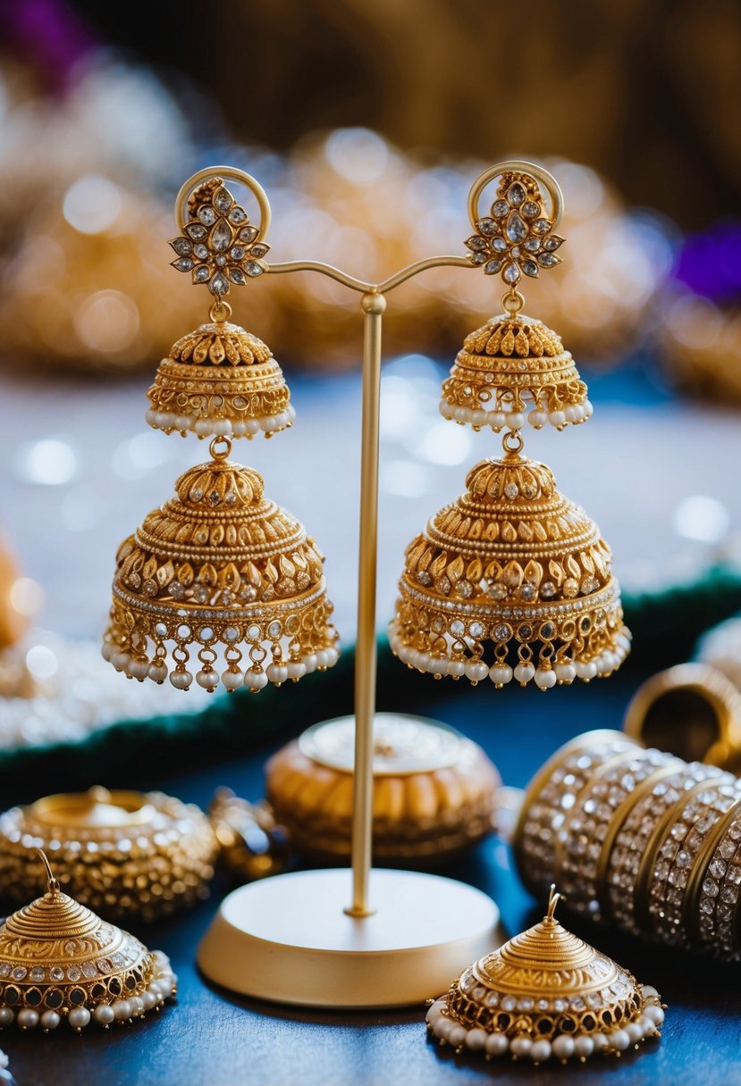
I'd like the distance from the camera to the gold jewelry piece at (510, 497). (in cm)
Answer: 38.9 centimeters.
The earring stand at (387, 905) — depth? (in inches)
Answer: Estimated at 16.8 inches.
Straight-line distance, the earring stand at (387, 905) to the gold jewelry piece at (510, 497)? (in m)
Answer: The distance is about 0.084 meters.
